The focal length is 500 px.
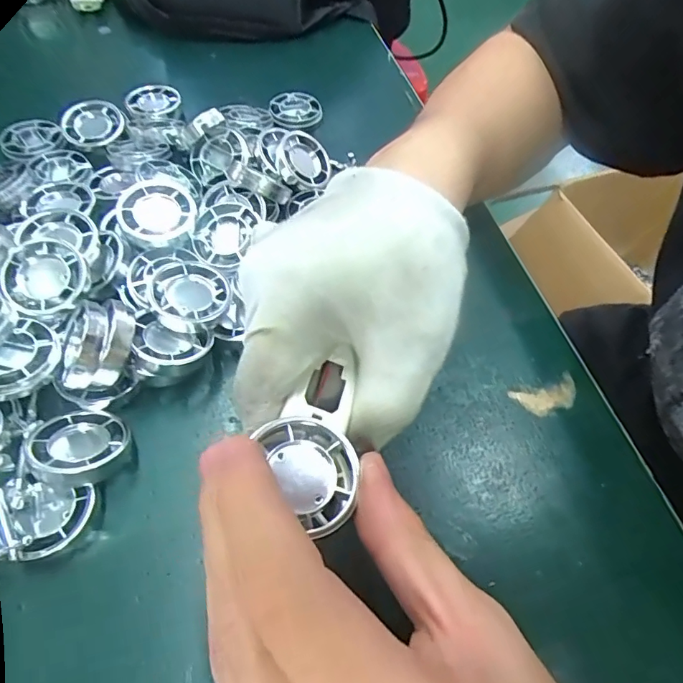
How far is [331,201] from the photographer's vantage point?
0.19 m

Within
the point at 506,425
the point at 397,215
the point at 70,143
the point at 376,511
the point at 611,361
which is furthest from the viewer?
the point at 611,361

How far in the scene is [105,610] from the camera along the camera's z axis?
0.615 ft

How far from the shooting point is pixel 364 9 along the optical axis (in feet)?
1.66

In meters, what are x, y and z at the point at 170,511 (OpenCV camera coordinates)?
(-0.071, 0.071, 0.209)

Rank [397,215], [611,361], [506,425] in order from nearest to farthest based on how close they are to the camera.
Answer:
1. [397,215]
2. [506,425]
3. [611,361]

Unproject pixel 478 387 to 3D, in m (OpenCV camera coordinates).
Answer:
(0.069, 0.023, 0.254)

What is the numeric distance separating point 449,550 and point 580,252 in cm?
65.4

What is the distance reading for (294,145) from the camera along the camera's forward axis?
0.33 meters

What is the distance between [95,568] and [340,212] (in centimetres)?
16.8

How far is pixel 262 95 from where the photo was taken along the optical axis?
0.54 metres

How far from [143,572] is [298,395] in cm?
9.7

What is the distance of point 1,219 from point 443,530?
293mm

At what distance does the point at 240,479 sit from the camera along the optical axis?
0.12 m

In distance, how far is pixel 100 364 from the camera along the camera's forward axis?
214 mm

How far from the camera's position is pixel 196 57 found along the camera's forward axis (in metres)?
0.47

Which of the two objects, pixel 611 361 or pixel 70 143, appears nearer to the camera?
pixel 70 143

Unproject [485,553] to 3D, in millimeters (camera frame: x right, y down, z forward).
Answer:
(60, 88, 208)

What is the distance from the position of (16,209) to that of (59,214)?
46mm

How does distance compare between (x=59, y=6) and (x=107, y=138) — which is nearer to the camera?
(x=107, y=138)

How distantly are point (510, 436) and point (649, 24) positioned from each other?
0.23 m

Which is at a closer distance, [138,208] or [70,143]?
[138,208]

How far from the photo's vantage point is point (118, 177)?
31.9 centimetres
